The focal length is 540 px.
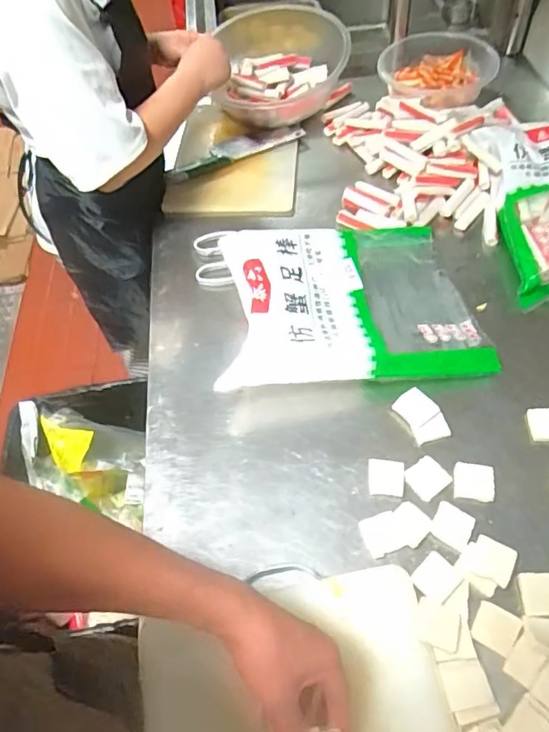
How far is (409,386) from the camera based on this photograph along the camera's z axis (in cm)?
73.5

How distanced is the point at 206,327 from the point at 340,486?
33.5cm

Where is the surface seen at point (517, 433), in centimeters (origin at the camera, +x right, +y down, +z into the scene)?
(30.9, 8.6, 69.0)

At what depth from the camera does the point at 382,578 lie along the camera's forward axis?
0.585 m

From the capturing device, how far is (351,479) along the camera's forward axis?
2.224ft

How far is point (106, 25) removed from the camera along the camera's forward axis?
0.759 meters

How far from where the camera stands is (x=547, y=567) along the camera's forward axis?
1.986 ft

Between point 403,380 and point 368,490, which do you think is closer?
point 368,490

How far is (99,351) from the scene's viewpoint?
80.50 inches

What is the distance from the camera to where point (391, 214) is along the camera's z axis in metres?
0.925

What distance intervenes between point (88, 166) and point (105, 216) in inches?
5.35

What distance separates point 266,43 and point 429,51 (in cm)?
53.7

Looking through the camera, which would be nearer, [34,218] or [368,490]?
[368,490]

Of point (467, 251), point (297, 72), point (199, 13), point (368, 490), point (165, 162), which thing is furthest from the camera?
point (199, 13)

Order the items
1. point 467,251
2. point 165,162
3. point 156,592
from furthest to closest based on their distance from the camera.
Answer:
1. point 165,162
2. point 467,251
3. point 156,592

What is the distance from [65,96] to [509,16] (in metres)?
1.041

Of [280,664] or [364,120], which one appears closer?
[280,664]

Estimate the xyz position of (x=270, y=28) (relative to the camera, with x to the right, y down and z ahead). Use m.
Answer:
(-0.011, -0.875, 1.410)

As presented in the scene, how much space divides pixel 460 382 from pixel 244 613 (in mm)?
448

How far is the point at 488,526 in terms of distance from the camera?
0.628 metres

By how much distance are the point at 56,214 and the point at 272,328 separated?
49.9 centimetres

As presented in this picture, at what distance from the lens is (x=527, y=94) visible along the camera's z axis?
1.227 m

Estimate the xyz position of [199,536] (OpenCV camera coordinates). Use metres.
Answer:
(-0.090, 0.206, 0.657)
